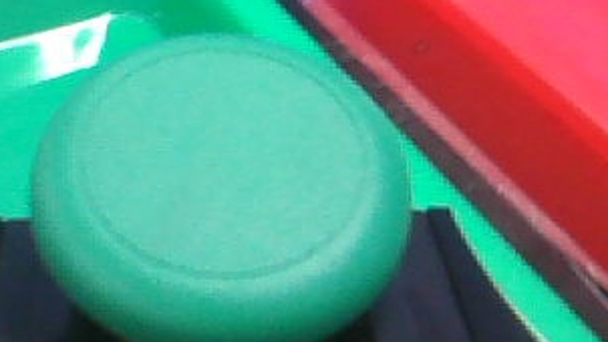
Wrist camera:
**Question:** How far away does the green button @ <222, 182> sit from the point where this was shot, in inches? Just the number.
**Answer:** 3.6

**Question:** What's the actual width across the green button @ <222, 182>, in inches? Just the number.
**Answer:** 1.3

